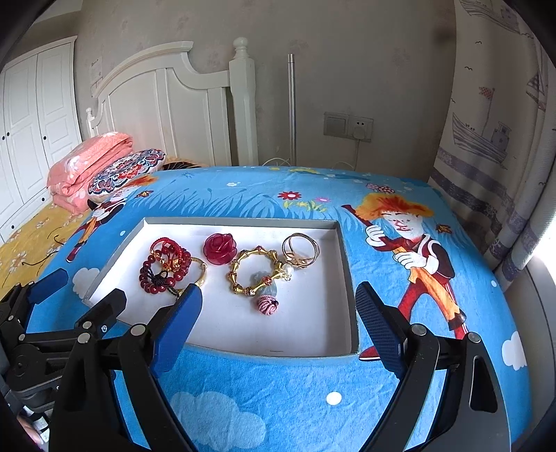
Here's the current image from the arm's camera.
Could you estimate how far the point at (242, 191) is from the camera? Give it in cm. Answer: 41
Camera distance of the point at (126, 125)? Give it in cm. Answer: 95
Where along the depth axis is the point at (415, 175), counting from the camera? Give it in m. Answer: 0.68
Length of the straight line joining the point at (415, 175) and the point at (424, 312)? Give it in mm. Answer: 676
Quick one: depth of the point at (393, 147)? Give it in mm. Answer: 659
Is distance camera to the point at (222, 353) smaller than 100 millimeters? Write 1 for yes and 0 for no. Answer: 0
